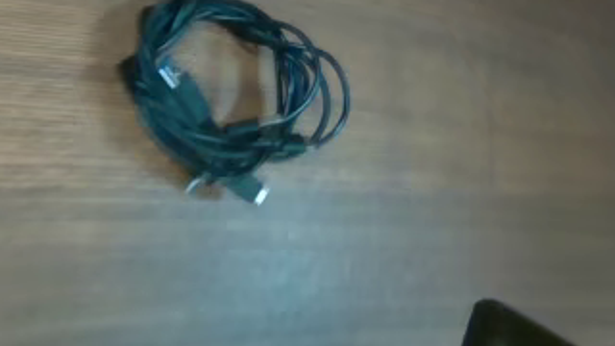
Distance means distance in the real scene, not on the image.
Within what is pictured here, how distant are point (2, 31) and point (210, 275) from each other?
0.160m

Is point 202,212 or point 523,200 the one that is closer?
point 202,212

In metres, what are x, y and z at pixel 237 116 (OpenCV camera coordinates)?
(-0.039, -0.031, 0.344)

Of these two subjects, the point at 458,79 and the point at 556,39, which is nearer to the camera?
the point at 458,79

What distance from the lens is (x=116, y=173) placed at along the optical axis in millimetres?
295

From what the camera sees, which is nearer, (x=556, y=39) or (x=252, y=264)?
(x=252, y=264)

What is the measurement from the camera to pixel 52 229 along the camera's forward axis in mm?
273

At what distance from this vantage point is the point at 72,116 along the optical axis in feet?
0.922

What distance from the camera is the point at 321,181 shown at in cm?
38.1

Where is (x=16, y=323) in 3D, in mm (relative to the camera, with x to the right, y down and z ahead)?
(-126, 66, 261)

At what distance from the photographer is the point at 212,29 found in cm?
33.6

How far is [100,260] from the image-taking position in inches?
11.32

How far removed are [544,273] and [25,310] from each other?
0.397m

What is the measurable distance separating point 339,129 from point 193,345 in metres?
0.149

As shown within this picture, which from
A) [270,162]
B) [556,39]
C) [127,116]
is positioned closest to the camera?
[127,116]

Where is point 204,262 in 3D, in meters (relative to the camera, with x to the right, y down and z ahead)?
(-0.054, 0.046, 0.325)

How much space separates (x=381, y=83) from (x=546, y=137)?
0.191 meters

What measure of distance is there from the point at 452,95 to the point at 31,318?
1.069ft

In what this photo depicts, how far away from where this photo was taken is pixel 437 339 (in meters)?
0.438

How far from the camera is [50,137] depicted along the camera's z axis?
27.4 cm

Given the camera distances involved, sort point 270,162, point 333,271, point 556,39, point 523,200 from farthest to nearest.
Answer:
point 556,39
point 523,200
point 333,271
point 270,162

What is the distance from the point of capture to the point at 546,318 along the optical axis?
1.706 ft

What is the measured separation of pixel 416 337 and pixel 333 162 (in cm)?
12.6
